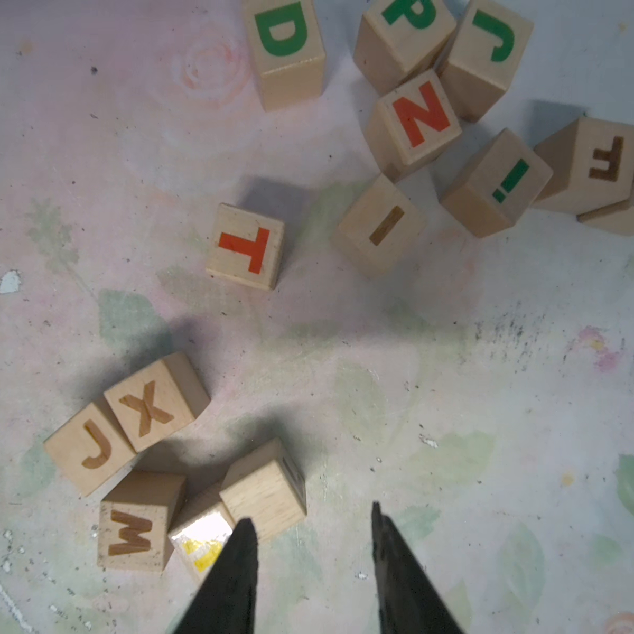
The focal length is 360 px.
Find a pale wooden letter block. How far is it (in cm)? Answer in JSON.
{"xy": [380, 227], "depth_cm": 15.7}
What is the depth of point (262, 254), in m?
0.156
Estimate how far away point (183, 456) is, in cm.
18.9
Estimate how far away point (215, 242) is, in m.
0.155
